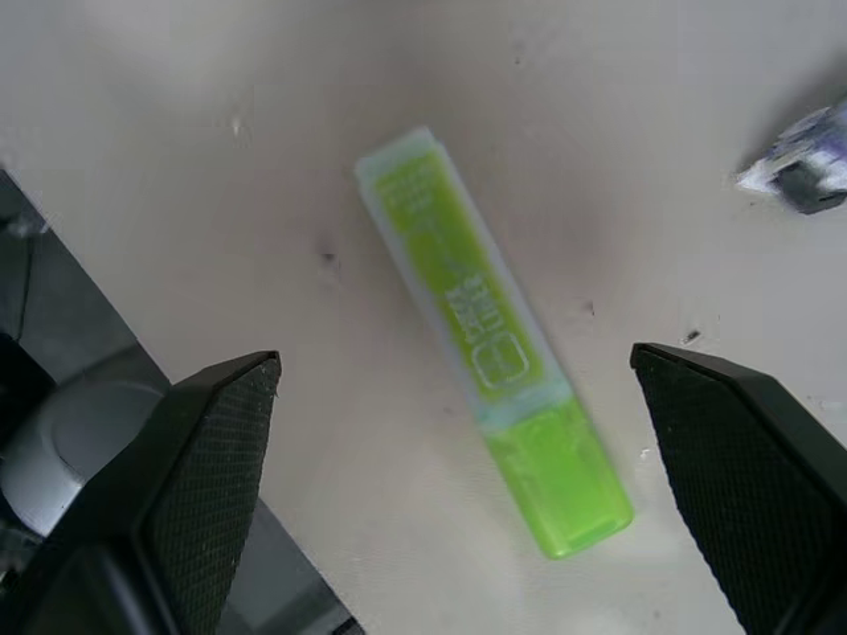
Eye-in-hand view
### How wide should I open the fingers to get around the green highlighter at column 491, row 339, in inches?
0.9 inches

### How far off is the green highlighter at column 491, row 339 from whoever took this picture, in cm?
13.5 centimeters

